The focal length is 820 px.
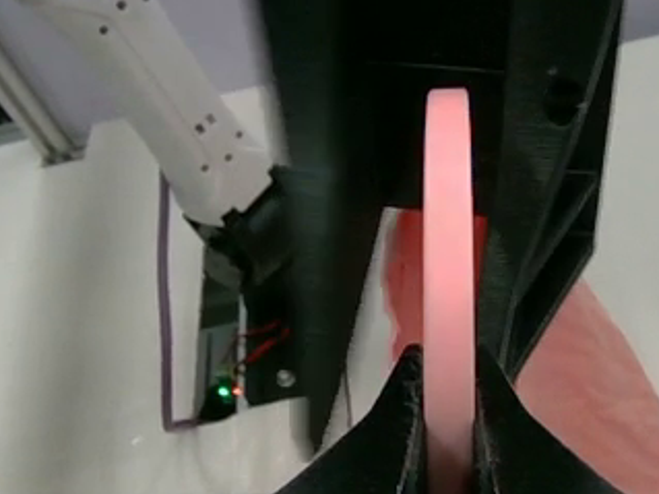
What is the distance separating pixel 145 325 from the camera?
0.747 meters

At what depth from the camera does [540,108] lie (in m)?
0.162

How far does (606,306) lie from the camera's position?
62.7 cm

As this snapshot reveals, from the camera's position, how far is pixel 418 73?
0.632 ft

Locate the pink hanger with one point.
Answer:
(447, 209)

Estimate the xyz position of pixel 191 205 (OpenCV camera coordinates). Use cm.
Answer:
(-9.6, -2.9, 59.9)

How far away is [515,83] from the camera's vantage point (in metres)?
0.163

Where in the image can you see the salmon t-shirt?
(612, 416)

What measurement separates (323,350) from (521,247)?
0.049 meters

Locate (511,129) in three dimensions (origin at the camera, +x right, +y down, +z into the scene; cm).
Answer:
(3.8, -2.4, 16.5)

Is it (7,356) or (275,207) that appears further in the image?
(7,356)

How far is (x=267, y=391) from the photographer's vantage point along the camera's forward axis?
0.663m

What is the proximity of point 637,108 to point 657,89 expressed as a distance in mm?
34

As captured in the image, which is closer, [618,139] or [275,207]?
[275,207]

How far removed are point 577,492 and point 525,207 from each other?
9.4 centimetres

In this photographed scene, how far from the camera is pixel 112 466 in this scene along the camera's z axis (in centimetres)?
66.8

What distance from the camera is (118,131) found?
935 mm

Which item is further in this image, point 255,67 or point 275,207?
point 255,67

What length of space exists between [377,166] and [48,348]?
61.6cm
